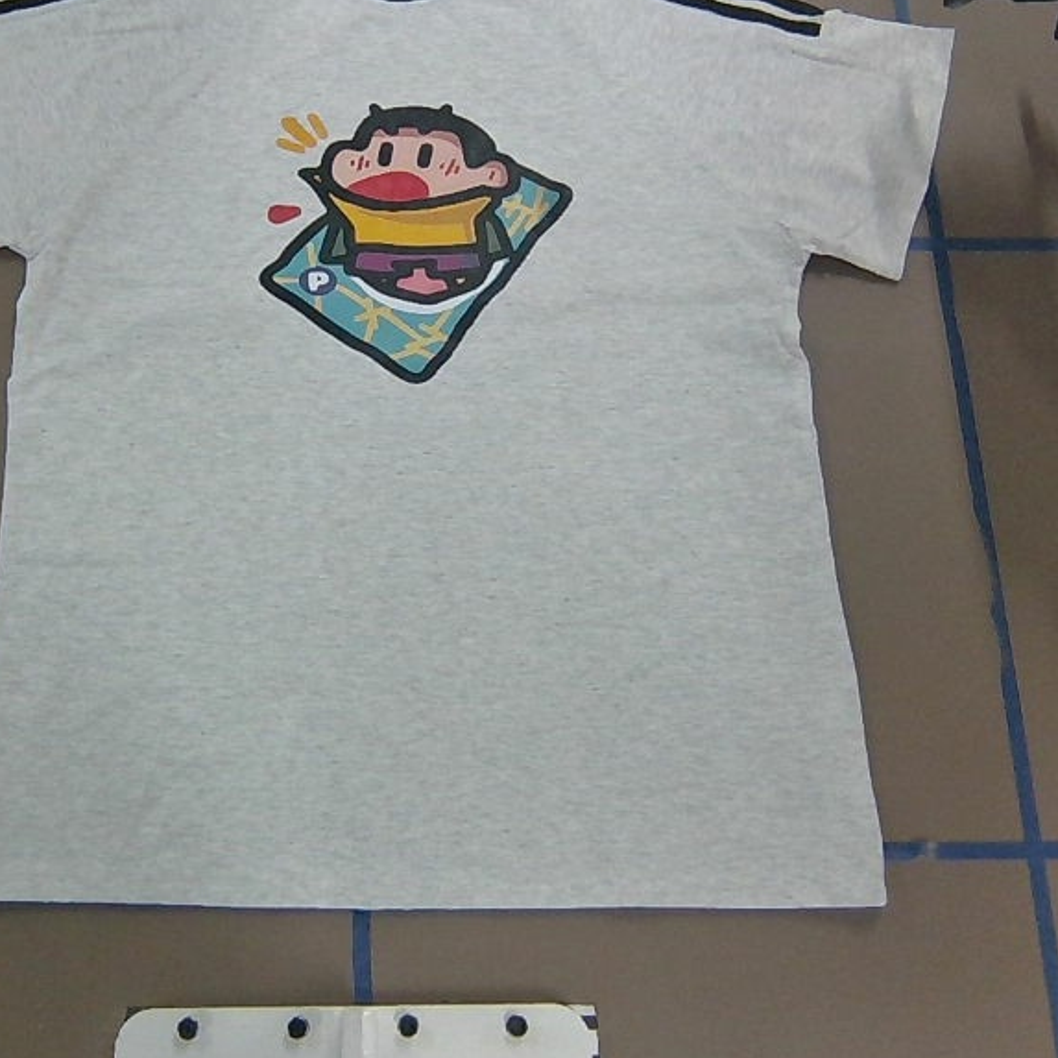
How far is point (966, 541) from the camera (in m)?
0.826
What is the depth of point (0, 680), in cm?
78.8
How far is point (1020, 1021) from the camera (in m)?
0.730
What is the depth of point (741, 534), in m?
0.826
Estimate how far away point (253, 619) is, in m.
0.803
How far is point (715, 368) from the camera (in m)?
0.863
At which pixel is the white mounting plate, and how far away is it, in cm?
(252, 1033), 70.8 cm
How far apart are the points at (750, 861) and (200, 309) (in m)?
0.487
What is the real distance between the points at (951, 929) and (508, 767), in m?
0.268
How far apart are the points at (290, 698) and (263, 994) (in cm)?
16.4
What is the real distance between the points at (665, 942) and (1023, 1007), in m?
0.204
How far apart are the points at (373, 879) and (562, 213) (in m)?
0.456
